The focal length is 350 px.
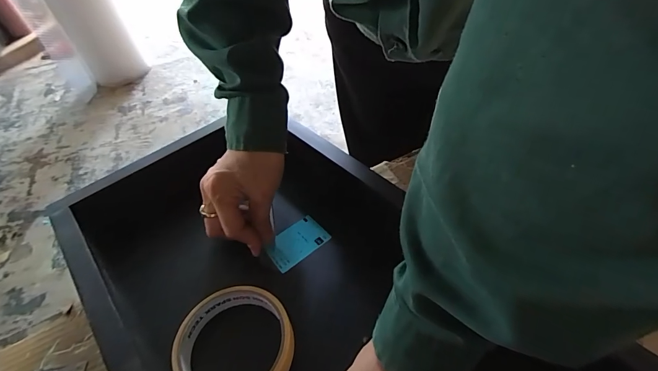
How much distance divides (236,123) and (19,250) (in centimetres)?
128.7

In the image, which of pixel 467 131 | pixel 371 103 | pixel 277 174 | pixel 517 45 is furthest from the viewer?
pixel 371 103

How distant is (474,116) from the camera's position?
0.12 meters

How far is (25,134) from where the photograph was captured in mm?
1607

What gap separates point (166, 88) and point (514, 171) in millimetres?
2013

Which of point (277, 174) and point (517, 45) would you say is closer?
point (517, 45)

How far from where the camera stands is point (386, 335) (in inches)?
8.60

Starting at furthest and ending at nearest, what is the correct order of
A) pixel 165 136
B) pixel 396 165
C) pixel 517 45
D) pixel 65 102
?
pixel 65 102 > pixel 165 136 > pixel 396 165 > pixel 517 45

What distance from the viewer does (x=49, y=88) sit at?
1.90 meters

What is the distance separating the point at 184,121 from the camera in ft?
5.33

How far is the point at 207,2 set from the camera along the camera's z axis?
0.28 metres

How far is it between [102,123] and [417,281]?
188.7cm

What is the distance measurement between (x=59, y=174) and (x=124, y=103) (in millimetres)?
483

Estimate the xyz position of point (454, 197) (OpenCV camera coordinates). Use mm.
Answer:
(49, 5, 137)

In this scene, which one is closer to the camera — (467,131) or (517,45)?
(517,45)

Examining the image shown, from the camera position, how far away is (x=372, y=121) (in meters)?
0.55

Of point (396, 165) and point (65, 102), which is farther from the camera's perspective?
point (65, 102)

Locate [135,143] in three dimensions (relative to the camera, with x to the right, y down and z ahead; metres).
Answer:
(-0.845, -0.185, 1.522)

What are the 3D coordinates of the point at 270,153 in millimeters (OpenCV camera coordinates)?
(-54, -29, 319)

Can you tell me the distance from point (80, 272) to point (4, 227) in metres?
1.33

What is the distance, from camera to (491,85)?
0.364 feet

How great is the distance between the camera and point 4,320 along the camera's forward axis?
977 millimetres

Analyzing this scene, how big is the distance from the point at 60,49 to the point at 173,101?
781 millimetres
